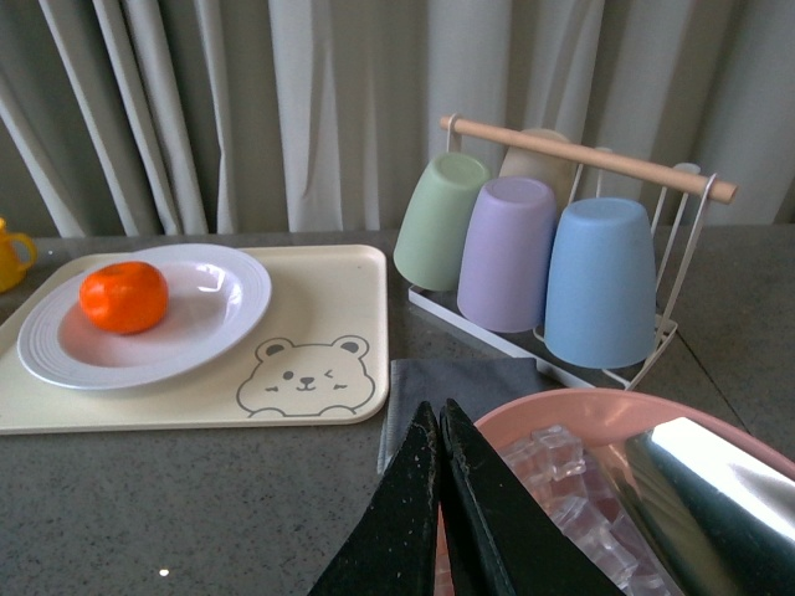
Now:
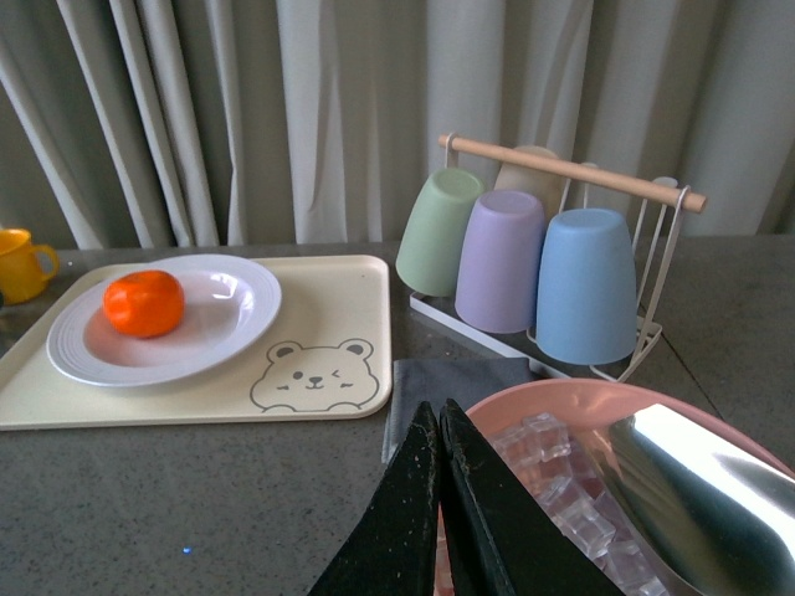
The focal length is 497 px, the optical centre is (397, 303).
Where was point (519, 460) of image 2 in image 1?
[529, 477]
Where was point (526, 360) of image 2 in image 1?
[532, 361]
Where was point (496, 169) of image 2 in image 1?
[502, 153]
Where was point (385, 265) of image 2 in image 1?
[383, 255]
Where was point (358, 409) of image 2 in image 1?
[352, 413]
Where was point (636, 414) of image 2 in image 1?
[656, 427]
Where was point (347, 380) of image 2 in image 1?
[340, 381]
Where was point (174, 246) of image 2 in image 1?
[161, 234]
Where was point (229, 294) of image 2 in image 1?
[216, 287]
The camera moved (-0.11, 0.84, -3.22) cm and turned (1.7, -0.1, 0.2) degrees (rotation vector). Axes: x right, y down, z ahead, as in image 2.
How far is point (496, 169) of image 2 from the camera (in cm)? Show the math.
Same point in image 1: (502, 153)
Lens distortion: small
Without the rotation = (502, 153) rotated by (-1.7, 0.1, -0.2) degrees = (502, 169)
Parallax in x = 502 - 496 = 6 px, too small to triangulate
Estimated depth ≈ 52.9 cm
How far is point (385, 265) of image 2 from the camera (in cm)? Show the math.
Same point in image 1: (383, 255)
Lens distortion: small
Without the rotation = (383, 255) rotated by (-1.7, 0.1, -0.2) degrees = (384, 270)
Parallax in y = 270 - 265 = 5 px, too small to triangulate
Estimated depth ≈ 61.6 cm
